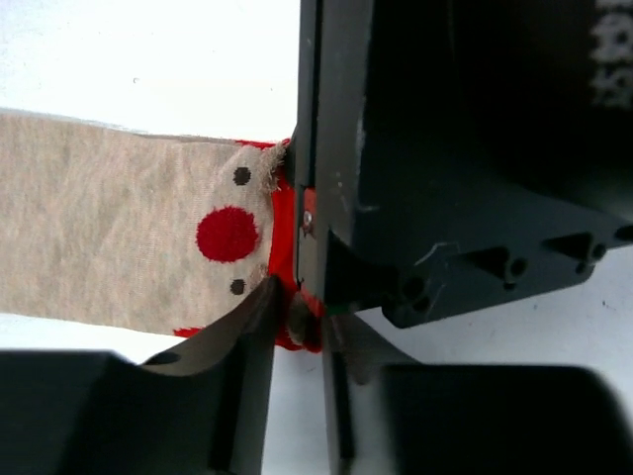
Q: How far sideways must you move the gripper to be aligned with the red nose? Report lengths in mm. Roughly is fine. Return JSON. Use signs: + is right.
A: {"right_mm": -28}
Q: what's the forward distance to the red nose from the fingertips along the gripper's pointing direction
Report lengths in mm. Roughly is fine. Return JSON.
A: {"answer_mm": 15}
